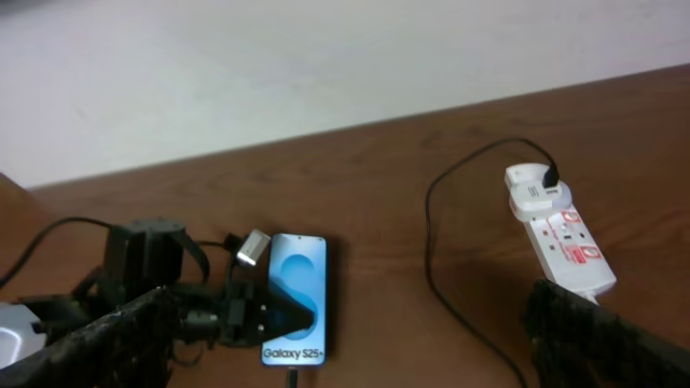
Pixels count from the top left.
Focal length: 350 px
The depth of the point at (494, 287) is 44 cm.
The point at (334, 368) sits 43 cm from the camera.
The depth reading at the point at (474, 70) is 63 cm.
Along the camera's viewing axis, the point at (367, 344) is 44 cm out.
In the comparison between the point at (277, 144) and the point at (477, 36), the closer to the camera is the point at (477, 36).
